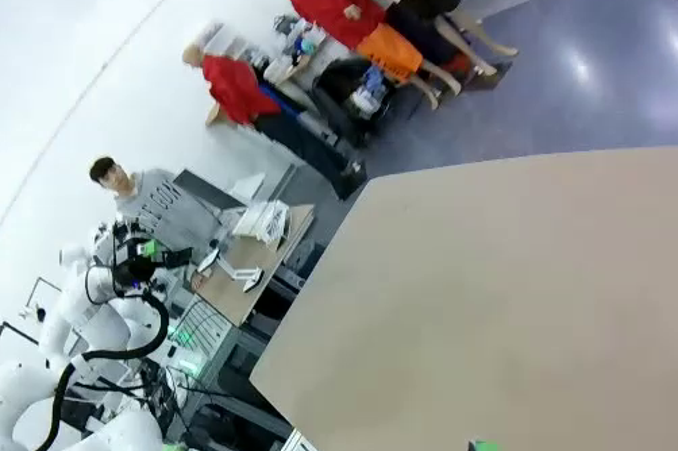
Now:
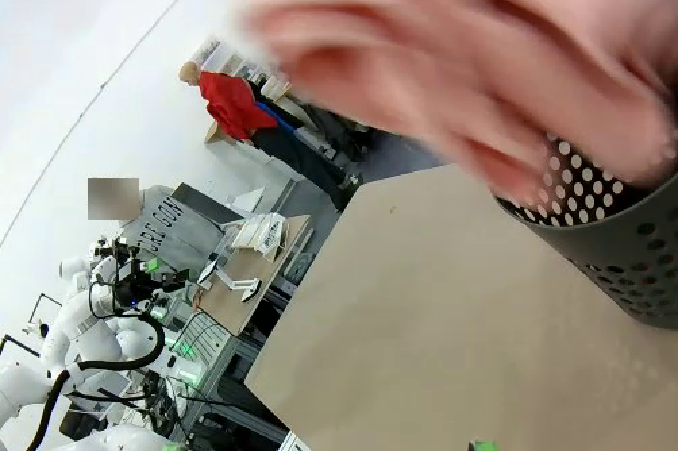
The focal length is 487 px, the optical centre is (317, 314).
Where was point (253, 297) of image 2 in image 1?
[255, 288]
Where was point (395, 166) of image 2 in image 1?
[398, 155]
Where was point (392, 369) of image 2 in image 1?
[407, 376]
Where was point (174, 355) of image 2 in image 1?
[175, 345]
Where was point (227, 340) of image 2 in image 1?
[228, 331]
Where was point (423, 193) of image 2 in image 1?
[438, 192]
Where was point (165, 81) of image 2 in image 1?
[167, 63]
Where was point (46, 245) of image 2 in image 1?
[44, 228]
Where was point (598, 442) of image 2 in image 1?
out of view
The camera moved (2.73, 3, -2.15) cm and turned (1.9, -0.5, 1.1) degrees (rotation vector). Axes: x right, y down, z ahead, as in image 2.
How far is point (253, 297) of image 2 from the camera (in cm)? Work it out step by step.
Match in image 1: (255, 288)
Lens distortion: small
Corrected for the turn = (255, 288) rotated by (-1.9, 0.5, -1.1) degrees = (259, 305)
Disparity in y = 305 - 297 = 8 px, too small to triangulate
Estimated depth ≈ 211.7 cm
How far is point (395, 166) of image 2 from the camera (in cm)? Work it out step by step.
Match in image 1: (398, 155)
Lens distortion: small
Corrected for the turn = (398, 155) rotated by (-1.9, 0.5, -1.1) degrees = (399, 171)
Disparity in y = 171 - 166 = 5 px, too small to triangulate
Estimated depth ≈ 361.1 cm
